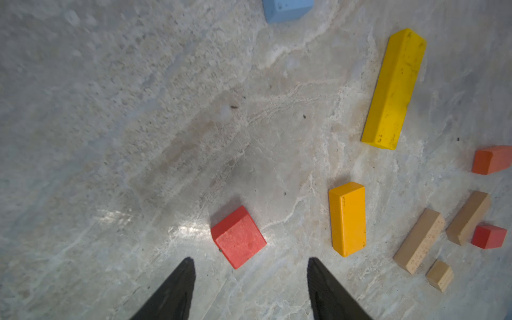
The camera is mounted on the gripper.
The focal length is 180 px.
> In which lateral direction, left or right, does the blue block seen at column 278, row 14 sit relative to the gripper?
right
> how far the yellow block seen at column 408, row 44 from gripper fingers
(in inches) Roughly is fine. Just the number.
8
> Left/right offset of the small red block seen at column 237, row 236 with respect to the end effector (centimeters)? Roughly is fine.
left 1
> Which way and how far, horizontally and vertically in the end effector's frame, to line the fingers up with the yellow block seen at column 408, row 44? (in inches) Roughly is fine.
right 5, up 4
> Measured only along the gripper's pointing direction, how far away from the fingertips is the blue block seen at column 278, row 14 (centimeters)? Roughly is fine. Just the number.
7
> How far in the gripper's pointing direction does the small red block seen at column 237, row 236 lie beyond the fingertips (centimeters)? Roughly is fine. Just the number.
3
